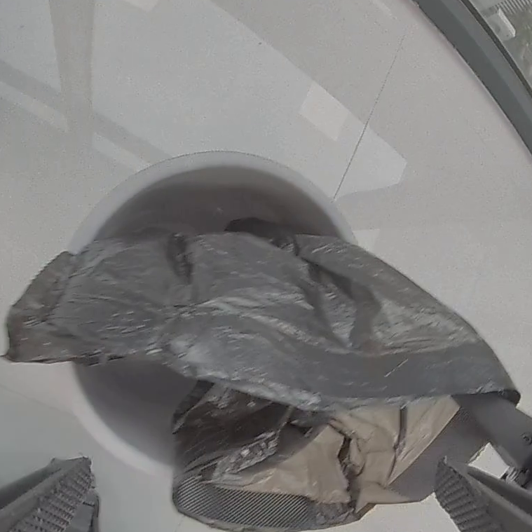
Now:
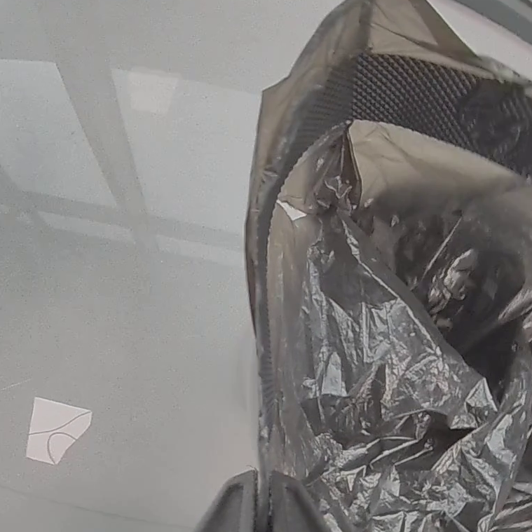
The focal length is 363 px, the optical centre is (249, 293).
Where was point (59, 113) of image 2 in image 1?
[22, 3]
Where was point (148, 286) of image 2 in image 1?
[48, 184]
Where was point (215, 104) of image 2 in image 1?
[164, 40]
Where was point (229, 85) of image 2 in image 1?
[183, 27]
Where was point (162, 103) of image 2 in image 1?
[116, 23]
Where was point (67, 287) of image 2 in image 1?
out of view
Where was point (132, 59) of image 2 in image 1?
out of view
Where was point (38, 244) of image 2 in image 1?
out of view
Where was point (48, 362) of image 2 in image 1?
out of view
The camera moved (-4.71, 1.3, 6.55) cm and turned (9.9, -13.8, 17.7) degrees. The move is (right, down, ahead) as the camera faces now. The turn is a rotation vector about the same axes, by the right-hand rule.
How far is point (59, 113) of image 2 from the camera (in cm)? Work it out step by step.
In image 1: (22, 3)
Lens distortion: too large to triangulate
Estimated depth ≈ 37.9 cm
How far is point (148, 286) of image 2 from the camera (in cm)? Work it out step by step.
In image 1: (48, 184)
Lens distortion: too large to triangulate
Estimated depth ≈ 36.9 cm
